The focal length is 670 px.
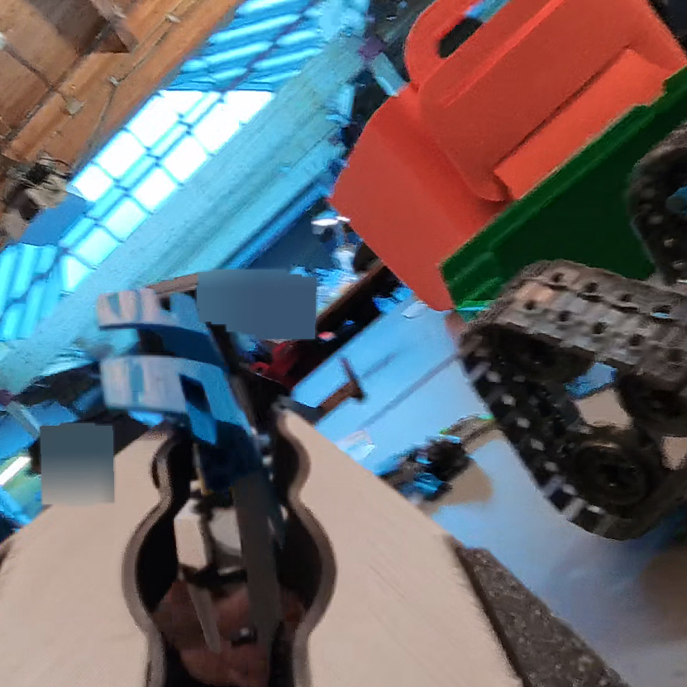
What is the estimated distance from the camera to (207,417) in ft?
0.40

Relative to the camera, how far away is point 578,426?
0.30m

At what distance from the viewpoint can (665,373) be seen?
22.5cm

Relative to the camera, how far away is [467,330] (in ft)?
0.87

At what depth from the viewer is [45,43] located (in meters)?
4.89

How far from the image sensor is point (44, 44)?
489.4 centimetres
